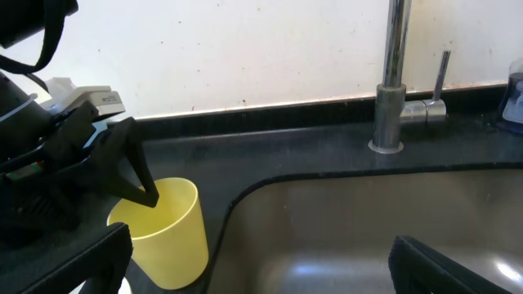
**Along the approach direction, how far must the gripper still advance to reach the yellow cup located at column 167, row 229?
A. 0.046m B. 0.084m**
B. 0.084m

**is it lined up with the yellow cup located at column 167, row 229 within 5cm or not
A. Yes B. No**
B. No

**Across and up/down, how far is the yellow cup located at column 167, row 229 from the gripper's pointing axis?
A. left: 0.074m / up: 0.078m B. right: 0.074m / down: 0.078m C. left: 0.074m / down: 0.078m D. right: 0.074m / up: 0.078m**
C. left: 0.074m / down: 0.078m

